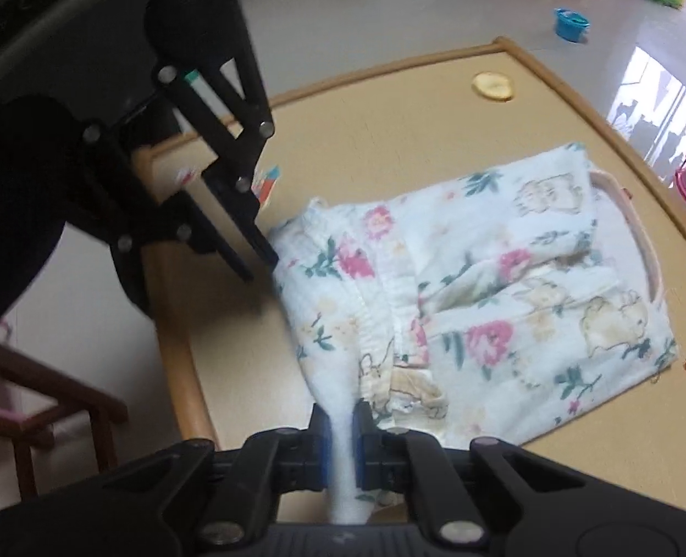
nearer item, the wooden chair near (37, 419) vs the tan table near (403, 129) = tan table
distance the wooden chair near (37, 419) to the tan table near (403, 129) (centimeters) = 76.0
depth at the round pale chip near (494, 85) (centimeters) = 31.6
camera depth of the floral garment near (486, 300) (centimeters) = 20.5
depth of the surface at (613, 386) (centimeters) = 18.4
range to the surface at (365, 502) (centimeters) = 13.2
